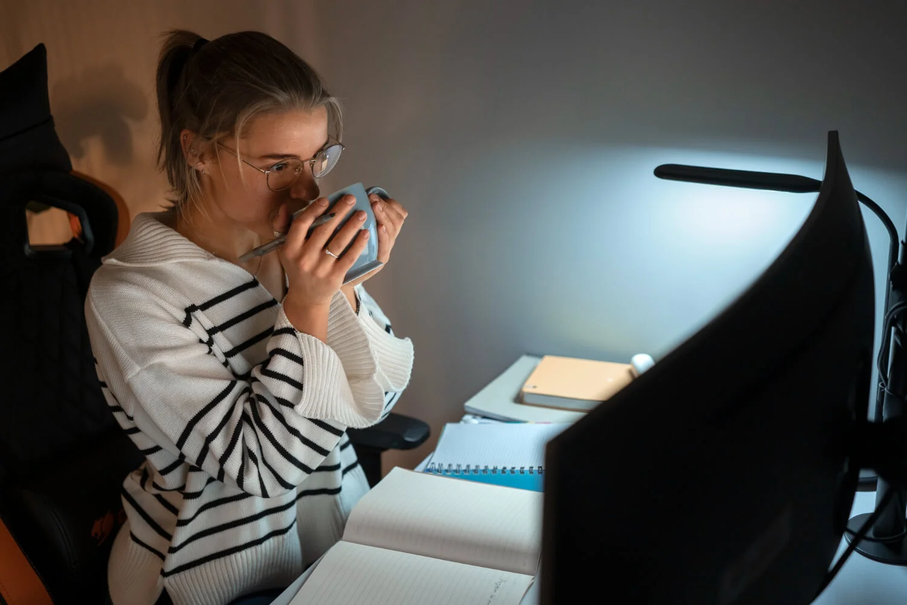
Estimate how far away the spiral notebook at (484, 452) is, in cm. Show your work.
Endpoints: (422, 463), (543, 483)
Physical size ≈ 19.8 cm
Size in the image = √((543 - 422)² + (483 - 463)²) = 123 px
Focal length ≈ 710 px
Depth = focal length · physical size / size in the image = 710 · 19.8 / 123 = 114.3 cm
